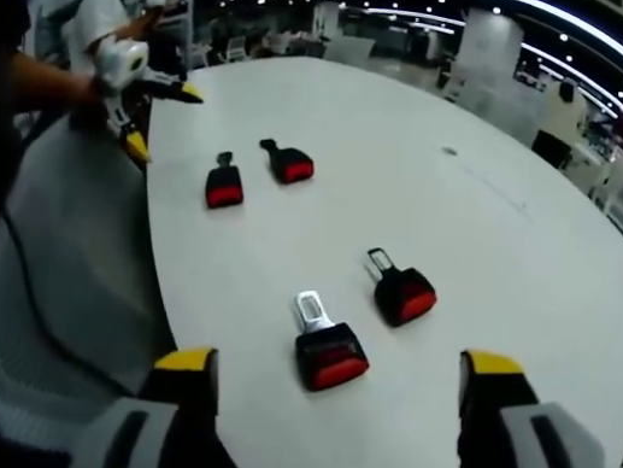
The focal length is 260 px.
### The spot at (389,47) and the spot at (422,381): which of them is farther from the lens?
The spot at (389,47).

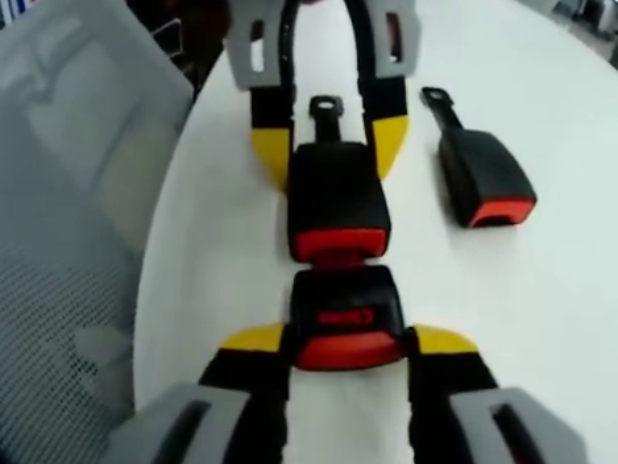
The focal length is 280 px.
### The spot at (471,70) and the spot at (280,212): which of them is farther from the lens?
The spot at (471,70).

